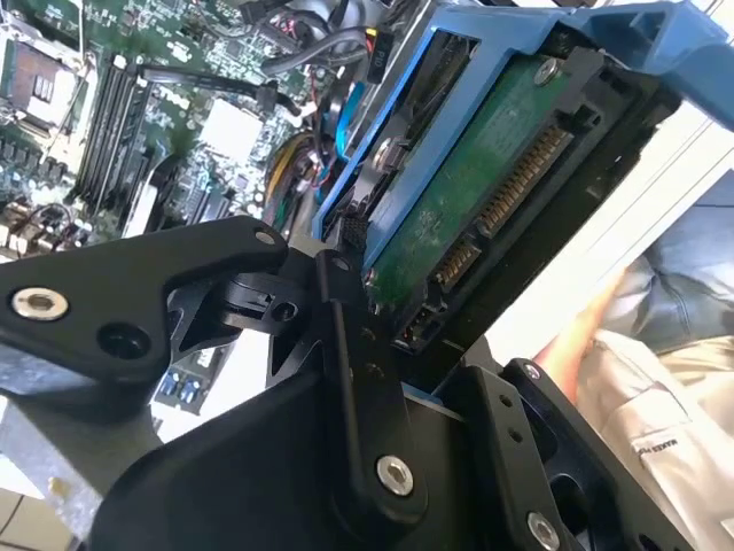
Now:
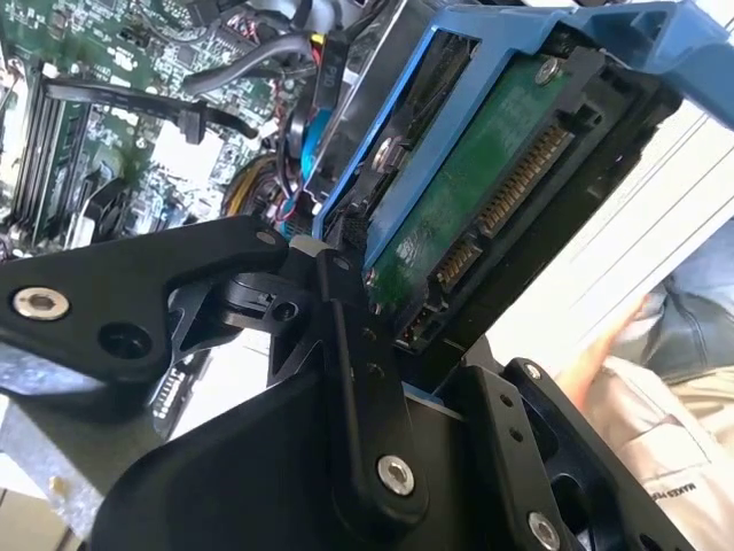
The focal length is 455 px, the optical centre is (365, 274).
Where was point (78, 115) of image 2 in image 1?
[140, 100]
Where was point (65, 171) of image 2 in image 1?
[126, 149]
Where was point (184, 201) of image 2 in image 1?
[225, 176]
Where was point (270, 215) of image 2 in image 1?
[300, 188]
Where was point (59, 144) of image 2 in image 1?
[124, 124]
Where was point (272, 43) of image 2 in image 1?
[332, 35]
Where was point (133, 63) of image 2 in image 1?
[188, 55]
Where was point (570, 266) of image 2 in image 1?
hidden
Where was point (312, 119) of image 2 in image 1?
[347, 100]
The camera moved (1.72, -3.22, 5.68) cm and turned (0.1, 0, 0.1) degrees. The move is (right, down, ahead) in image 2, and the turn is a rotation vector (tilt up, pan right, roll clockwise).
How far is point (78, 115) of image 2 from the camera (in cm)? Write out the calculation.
Match in image 1: (140, 100)
Lens distortion: small
Corrected for the turn = (140, 100) rotated by (-0.1, 0, -0.1) degrees = (140, 101)
Disparity in x = 140 - 78 = 62 px
Pixels from centre = 140 - 365 = -225 px
Depth = (focal length · move right - pixels from centre · move ahead) / disparity = (455 · 1.72 - (-225) · 5.68) / 62 = (782.6 - (-1278)) / 62 = 2060.6 / 62 = 33.2 cm
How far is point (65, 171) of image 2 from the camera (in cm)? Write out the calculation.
Match in image 1: (126, 149)
Lens distortion: small
Corrected for the turn = (126, 149) rotated by (-0.1, 0, -0.1) degrees = (126, 150)
Disparity in x = 126 - 65 = 61 px
Pixels from centre = 126 - 365 = -239 px
Depth = (focal length · move right - pixels from centre · move ahead) / disparity = (455 · 1.72 - (-239) · 5.68) / 61 = (782.6 - (-1357.52)) / 61 = 2140.12 / 61 = 35.1 cm
